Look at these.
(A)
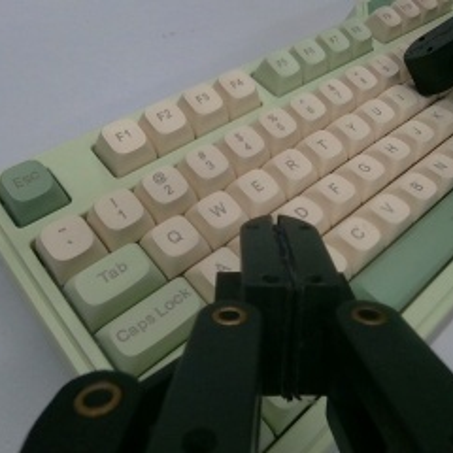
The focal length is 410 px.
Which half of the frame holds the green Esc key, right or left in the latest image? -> left
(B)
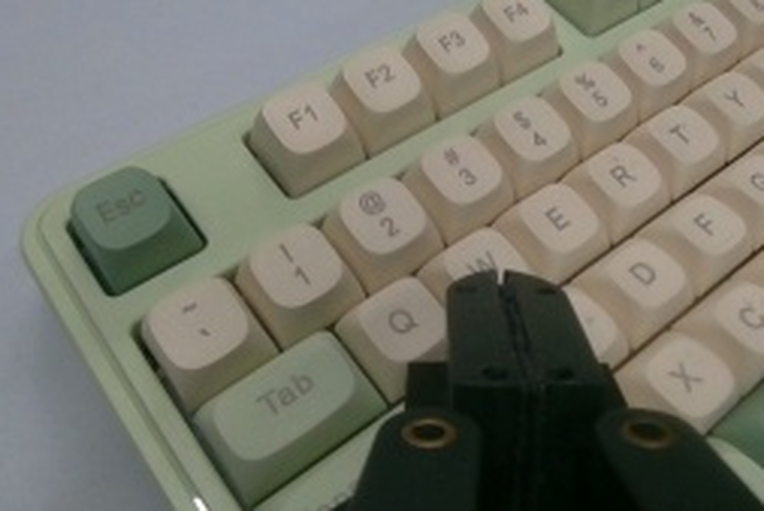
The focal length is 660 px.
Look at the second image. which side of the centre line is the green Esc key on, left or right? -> left
